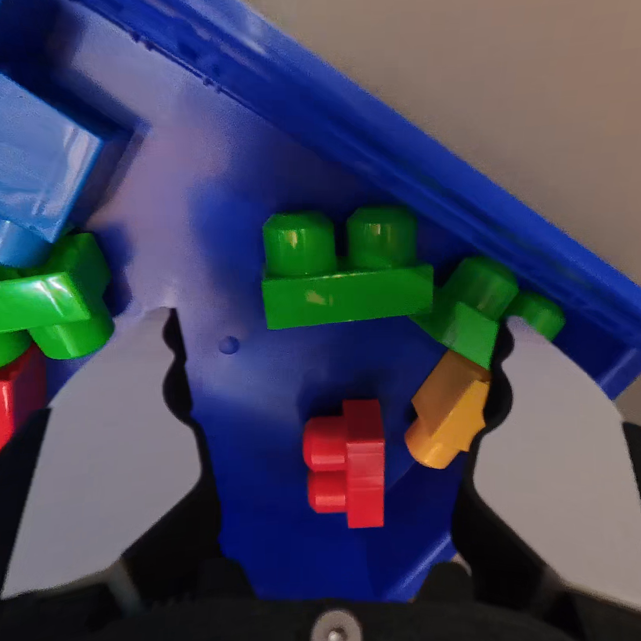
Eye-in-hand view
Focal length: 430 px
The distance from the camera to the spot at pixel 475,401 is one hundred ninety-four millimetres.
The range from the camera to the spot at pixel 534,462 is seventy-three millimetres.
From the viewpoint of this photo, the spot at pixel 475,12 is one hundred fifty-five millimetres away.
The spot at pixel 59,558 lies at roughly sixty millimetres from the camera.
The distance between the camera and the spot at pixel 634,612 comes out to fifty-three millimetres.
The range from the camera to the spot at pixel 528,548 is sixty millimetres.
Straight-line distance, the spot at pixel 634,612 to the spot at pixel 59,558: seventy-eight millimetres.
